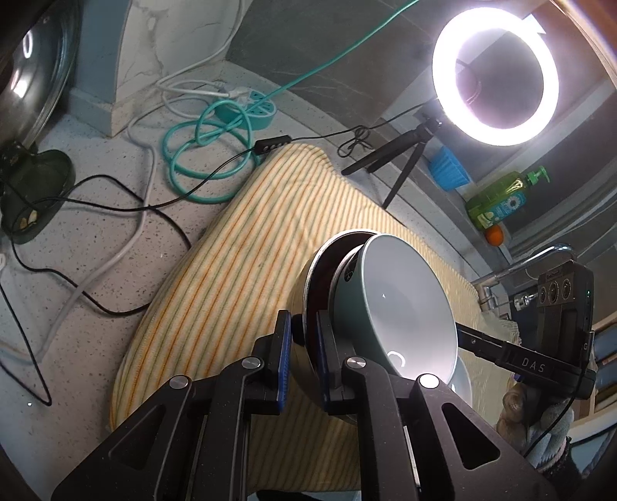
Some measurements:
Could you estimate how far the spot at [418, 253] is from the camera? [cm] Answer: 16.9 centimeters
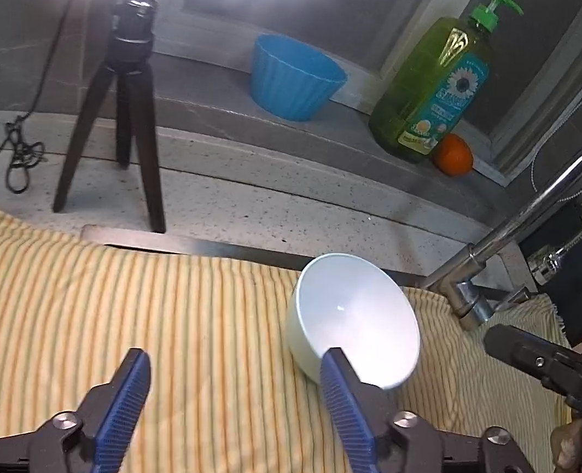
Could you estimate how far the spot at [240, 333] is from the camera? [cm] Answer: 23.7 centimeters
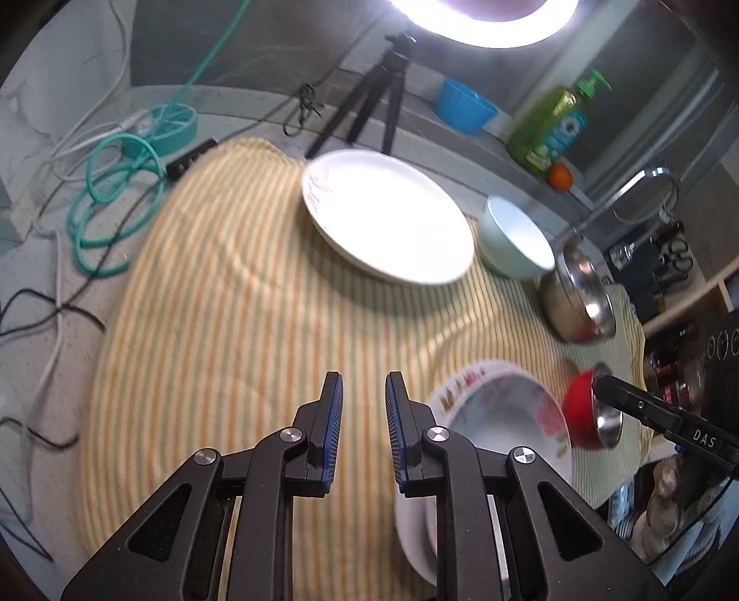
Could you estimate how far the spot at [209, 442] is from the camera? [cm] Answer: 13.8 centimeters
